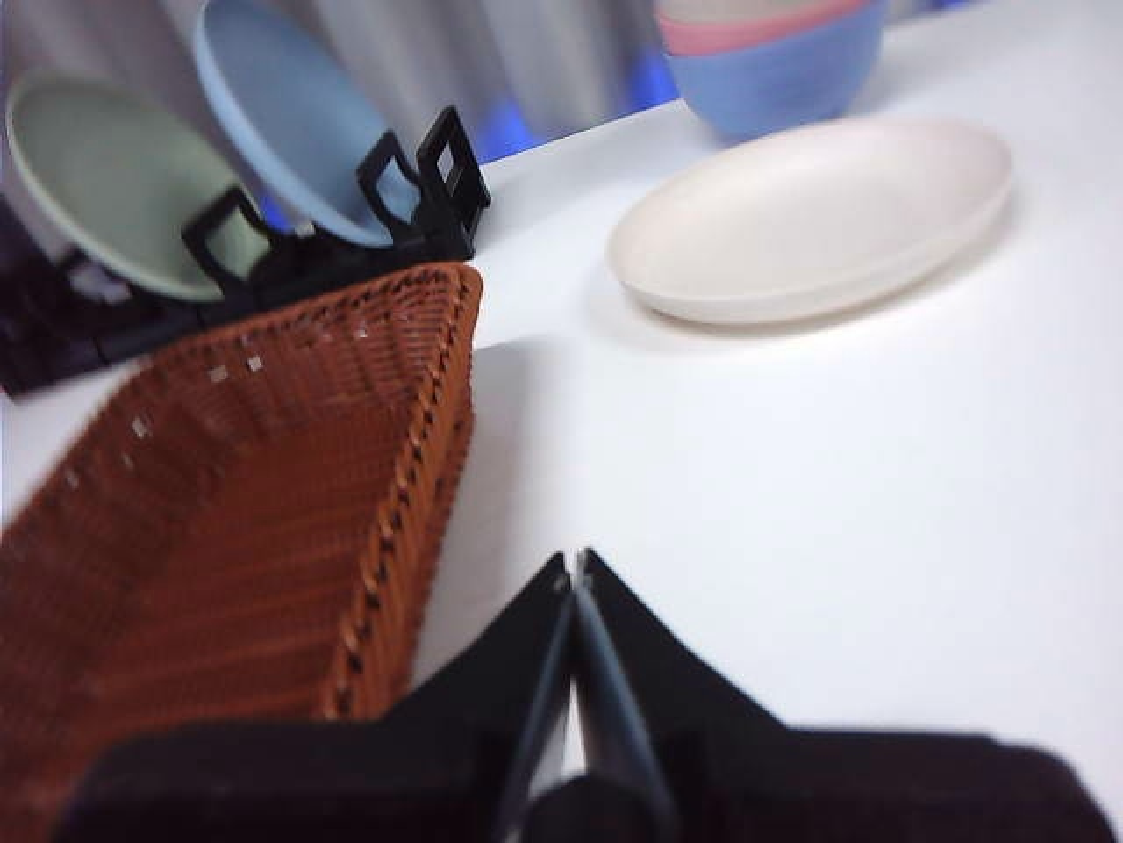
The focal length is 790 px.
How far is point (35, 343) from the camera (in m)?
0.649
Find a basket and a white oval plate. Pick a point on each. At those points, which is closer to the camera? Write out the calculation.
Basket: pixel (228, 510), depth ≈ 39.3 cm
White oval plate: pixel (816, 215), depth ≈ 44.4 cm
Compare the depths: 39.3 < 44.4
Closer to the camera: basket
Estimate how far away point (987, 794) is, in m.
0.053
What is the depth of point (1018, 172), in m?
0.415
